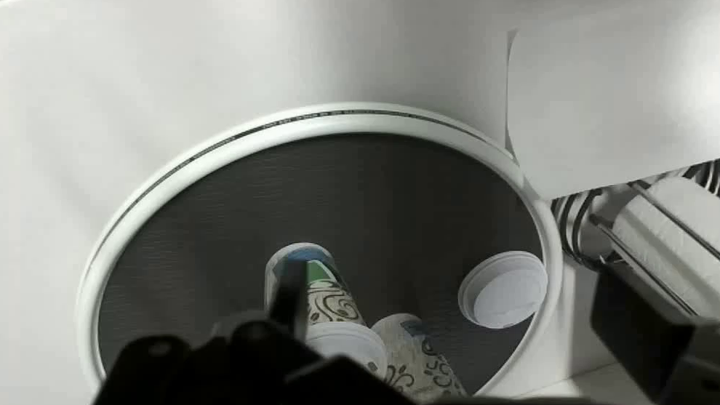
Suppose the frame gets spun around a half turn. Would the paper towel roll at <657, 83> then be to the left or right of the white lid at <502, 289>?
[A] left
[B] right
A
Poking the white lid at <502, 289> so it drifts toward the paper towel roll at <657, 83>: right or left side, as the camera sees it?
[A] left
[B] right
A
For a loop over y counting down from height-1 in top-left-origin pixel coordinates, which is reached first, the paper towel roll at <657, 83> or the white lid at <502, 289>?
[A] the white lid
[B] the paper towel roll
A
